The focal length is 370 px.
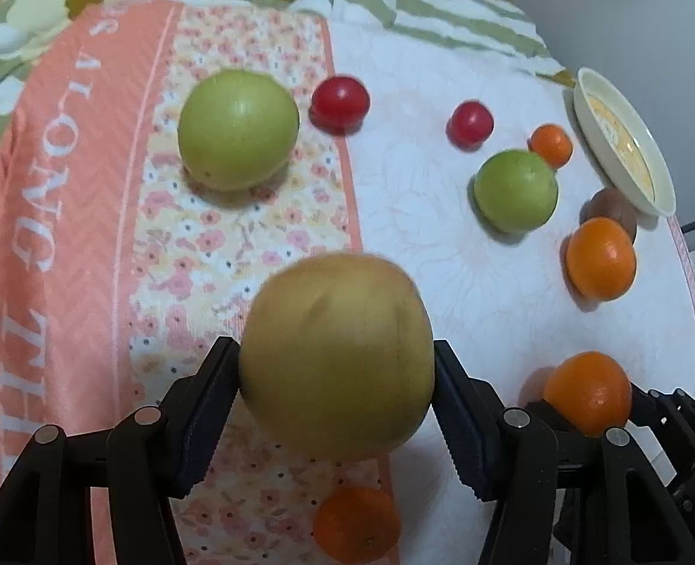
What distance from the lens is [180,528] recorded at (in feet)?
0.385

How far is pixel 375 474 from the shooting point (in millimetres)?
153

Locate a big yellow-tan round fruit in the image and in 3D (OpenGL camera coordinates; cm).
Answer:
[337,358], at (-0.2, -1.8, -8.6)

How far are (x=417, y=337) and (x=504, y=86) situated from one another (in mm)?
295

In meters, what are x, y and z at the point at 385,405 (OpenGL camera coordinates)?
(0.010, -0.031, -0.090)

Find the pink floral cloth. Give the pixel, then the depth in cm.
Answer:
[241, 251], 16.1 cm

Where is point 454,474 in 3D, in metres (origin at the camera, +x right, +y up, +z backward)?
(0.054, -0.099, -0.164)

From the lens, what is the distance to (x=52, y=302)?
0.401 feet

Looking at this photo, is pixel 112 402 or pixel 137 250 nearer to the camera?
pixel 112 402

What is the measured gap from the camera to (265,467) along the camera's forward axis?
0.138 m

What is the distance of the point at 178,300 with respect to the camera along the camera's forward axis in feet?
0.476

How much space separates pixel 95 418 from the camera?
0.118 meters

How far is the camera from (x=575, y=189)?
0.269 meters

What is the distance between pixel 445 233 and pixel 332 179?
71 mm

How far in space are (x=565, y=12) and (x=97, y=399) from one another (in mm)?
1348

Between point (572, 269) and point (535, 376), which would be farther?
point (572, 269)

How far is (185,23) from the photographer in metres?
0.184

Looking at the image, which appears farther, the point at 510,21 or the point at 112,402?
the point at 510,21

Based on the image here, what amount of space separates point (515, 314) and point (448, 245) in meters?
0.060
